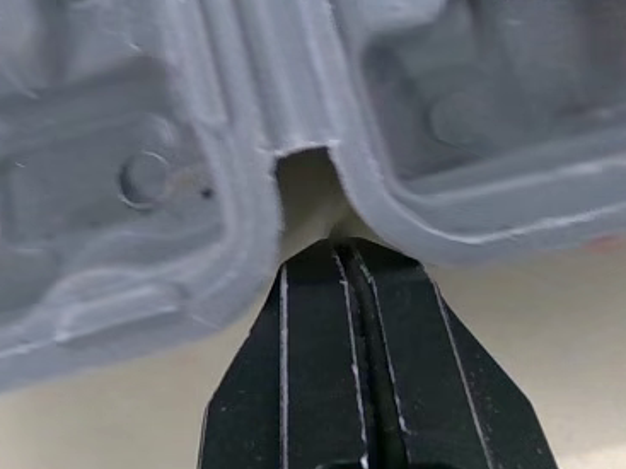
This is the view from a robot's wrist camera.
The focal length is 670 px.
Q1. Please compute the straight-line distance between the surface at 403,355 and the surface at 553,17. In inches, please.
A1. Approximately 2.3 inches.

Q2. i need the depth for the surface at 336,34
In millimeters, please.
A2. Approximately 78 millimeters.

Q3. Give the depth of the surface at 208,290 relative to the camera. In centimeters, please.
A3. Approximately 7.5 centimeters.

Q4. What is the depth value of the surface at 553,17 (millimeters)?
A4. Approximately 98 millimeters.

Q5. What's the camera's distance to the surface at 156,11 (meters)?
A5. Approximately 0.080 meters.

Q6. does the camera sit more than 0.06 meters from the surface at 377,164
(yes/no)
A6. Yes.

